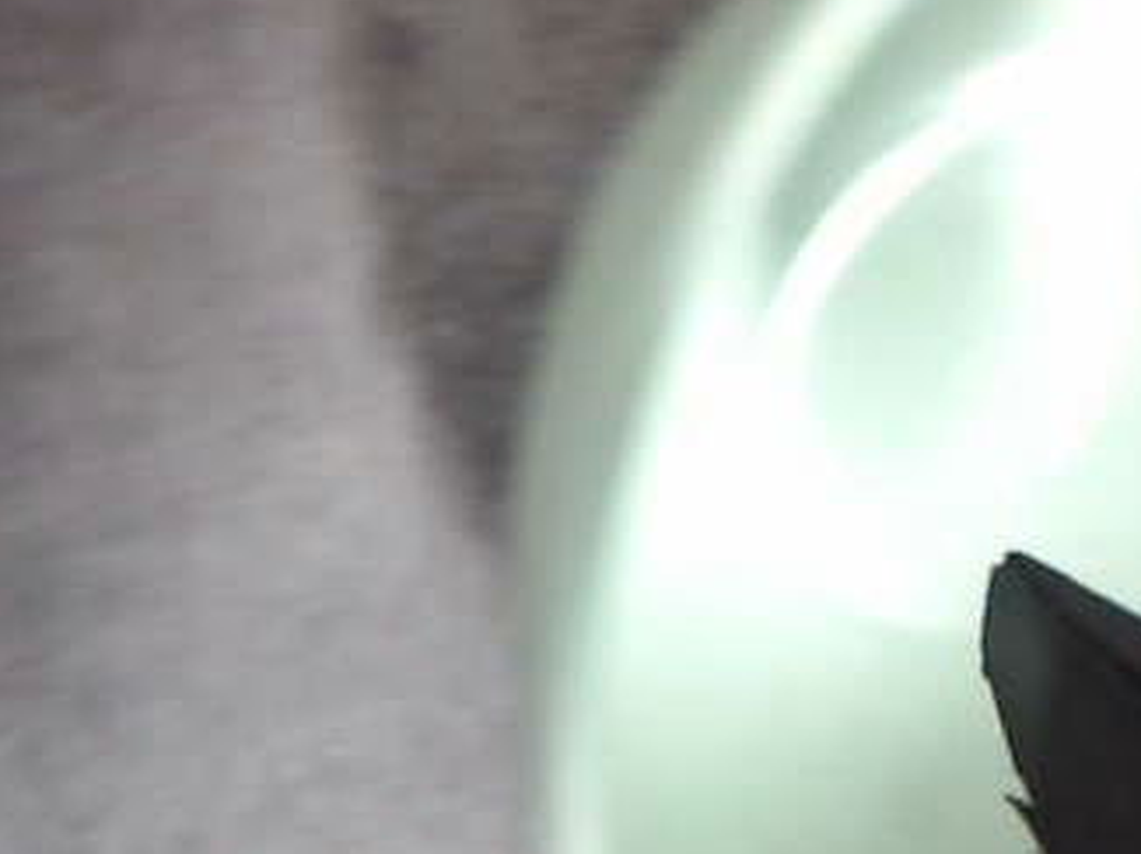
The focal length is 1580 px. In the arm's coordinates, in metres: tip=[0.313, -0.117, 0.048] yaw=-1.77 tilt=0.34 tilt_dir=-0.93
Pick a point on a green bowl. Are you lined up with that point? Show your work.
Green bowl: pixel (1051, 215)
Where the gripper would land: (348, 510)
Gap right in the image ≈ 0.069 m
Gap up in the image ≈ 0.026 m
Image right, in the arm's axes = (cos(yaw), sin(yaw)) = (cos(-1.77), sin(-1.77)) = (-0.198, -0.980)
Image up, in the arm's axes = (-sin(yaw), cos(yaw)) = (0.980, -0.198)
Move = gap right × image right + gap up × image up = 0.069 × (-0.198, -0.980) + 0.026 × (0.980, -0.198) = (0.012, -0.073) m
New position = tip + move = (0.313, -0.117) + (0.012, -0.073) = (0.325, -0.190) m
Distance to move = √(0.012² + (-0.073)²) = 0.074 m
Lined up (within 0.02 m)? 0.074 ≥ 0.02, so no
